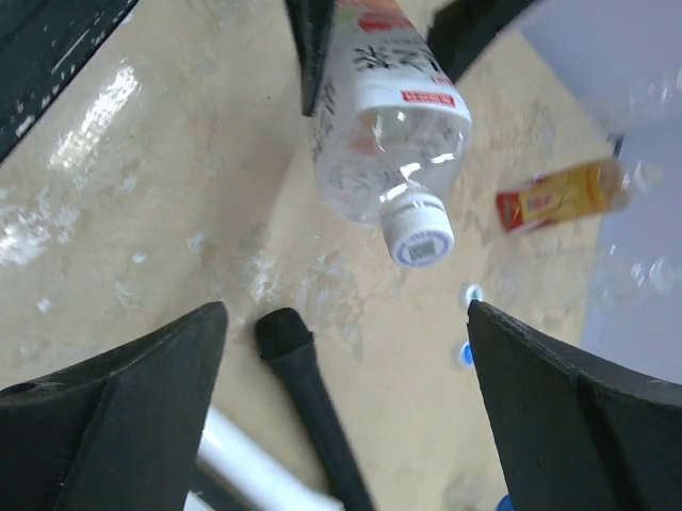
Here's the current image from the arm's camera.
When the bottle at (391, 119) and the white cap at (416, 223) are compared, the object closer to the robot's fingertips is the white cap.
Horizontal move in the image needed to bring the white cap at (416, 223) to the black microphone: left.
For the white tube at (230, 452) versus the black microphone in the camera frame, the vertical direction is down.
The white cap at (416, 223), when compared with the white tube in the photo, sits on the right.
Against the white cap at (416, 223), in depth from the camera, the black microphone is farther.
